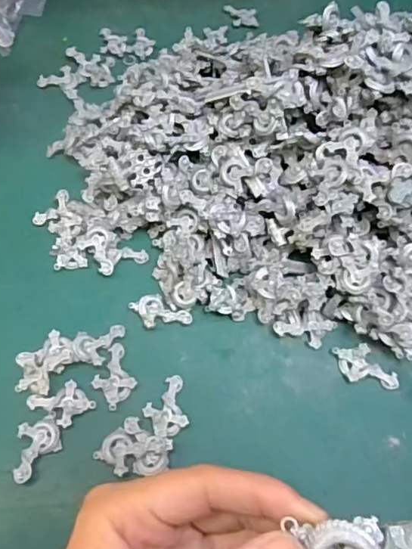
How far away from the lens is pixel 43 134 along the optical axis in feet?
1.753

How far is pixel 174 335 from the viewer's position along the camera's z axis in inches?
17.41

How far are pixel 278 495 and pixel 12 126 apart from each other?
0.483 metres

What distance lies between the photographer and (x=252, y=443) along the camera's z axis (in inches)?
16.11

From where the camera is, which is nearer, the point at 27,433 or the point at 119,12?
the point at 27,433

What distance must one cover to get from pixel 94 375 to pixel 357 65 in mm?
307

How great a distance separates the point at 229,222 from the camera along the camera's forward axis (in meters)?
0.441

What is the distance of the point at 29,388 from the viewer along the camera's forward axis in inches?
16.39

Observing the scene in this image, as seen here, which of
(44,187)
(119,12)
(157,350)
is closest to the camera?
(157,350)

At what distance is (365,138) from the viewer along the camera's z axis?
16.36 inches

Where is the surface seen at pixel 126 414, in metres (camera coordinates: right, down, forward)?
(-0.061, 0.106, 0.413)

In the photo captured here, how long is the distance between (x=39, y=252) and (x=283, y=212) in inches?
8.52

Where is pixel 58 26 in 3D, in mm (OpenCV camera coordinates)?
(-176, -297, 603)

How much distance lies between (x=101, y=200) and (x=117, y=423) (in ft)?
0.636

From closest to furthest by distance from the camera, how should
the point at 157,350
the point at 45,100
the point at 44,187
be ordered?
the point at 157,350, the point at 44,187, the point at 45,100

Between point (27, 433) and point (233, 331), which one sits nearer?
point (27, 433)

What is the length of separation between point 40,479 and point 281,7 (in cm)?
57.7

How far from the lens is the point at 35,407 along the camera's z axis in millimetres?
410

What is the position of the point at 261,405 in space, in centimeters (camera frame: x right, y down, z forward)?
(4.1, 9.9, 42.1)

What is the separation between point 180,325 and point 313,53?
0.243 meters

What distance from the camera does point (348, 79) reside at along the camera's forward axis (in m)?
0.411

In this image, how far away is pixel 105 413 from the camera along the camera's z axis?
412 millimetres

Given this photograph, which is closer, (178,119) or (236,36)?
(178,119)
